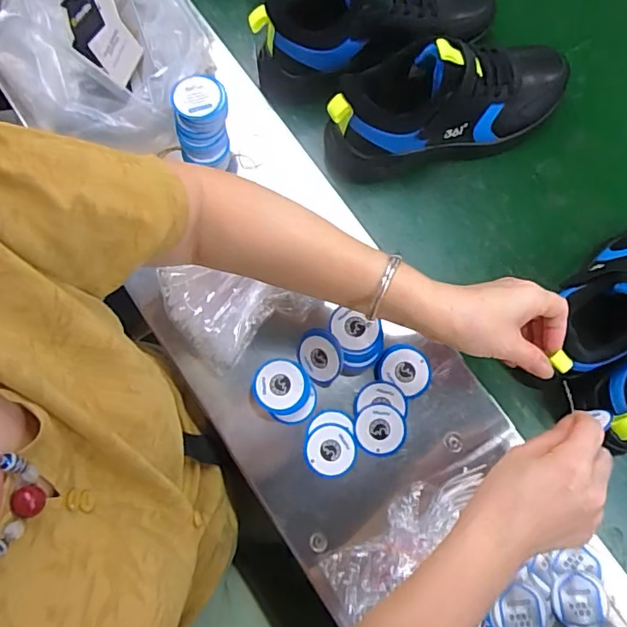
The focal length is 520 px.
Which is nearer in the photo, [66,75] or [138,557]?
[138,557]

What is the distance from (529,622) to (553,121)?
0.515 meters

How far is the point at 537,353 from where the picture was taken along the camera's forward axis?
41.7 centimetres

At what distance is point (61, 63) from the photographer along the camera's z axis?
489 millimetres

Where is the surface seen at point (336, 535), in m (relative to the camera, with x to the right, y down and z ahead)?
(0.022, 0.206, 0.479)

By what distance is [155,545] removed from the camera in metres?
0.353

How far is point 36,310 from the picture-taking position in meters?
0.275

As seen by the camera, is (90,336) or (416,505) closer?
(90,336)

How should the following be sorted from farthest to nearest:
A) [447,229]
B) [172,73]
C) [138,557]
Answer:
[447,229] > [172,73] > [138,557]

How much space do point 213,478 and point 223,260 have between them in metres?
0.225

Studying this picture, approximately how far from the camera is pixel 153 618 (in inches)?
12.57

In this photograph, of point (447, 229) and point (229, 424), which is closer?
point (229, 424)

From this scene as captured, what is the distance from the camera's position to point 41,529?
28.1cm

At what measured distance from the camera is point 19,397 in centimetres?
25.5

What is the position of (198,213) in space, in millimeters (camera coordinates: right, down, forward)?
(-90, -78, 403)

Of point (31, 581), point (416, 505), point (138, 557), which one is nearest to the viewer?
point (31, 581)

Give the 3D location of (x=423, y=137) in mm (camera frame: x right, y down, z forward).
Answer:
(111, -178, 522)

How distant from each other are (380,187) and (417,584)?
0.398 metres

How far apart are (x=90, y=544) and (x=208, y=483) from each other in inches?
7.90

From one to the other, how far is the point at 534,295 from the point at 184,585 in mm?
334

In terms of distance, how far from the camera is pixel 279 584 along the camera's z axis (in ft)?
2.087

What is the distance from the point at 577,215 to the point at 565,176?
0.157ft

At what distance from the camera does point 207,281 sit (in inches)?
19.45
